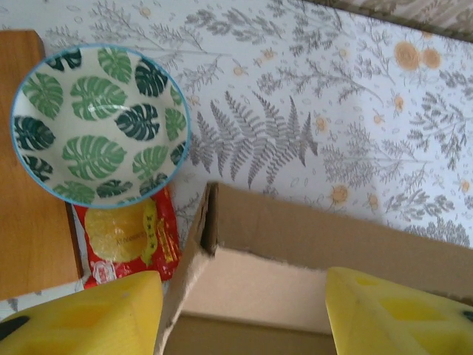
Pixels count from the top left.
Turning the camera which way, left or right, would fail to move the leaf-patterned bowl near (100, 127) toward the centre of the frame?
right

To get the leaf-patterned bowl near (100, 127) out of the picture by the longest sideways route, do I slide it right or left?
right

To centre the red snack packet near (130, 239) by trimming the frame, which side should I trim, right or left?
right

